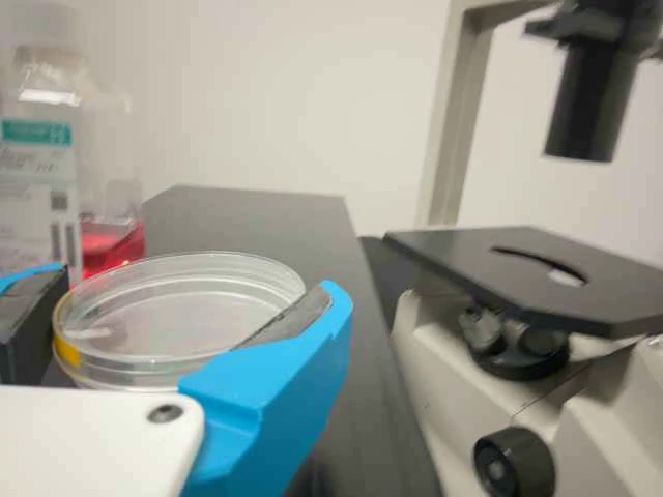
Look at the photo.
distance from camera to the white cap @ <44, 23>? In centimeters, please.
24.6 cm

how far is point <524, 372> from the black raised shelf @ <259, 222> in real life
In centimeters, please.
29.8 cm

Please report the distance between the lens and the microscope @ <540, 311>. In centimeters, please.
25.9 cm

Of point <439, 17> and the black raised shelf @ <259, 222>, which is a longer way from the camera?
point <439, 17>

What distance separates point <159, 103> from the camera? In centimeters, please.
95.8 cm

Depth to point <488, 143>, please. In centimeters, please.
98.5 cm

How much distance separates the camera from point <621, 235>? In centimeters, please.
106.9 cm

